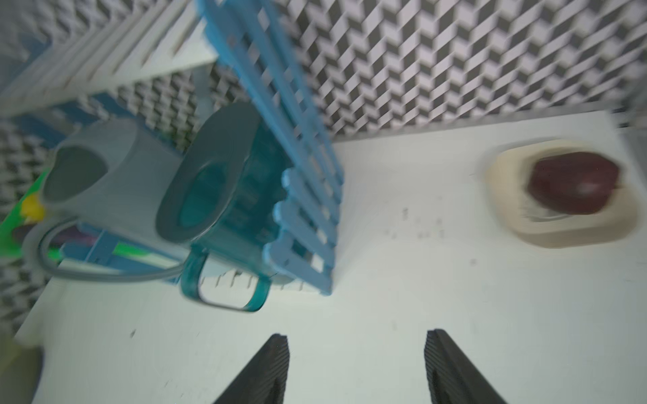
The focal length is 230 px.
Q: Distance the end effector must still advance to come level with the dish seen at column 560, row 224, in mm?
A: Looks like 197 mm.
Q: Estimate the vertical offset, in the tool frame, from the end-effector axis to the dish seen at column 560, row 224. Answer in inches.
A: The gripper should go 2.5 in down.
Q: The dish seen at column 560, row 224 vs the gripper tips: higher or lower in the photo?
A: In the photo, the dish seen at column 560, row 224 appears higher than the gripper tips.
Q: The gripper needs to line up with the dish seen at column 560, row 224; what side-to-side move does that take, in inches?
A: From here, 11.7 in to the right.
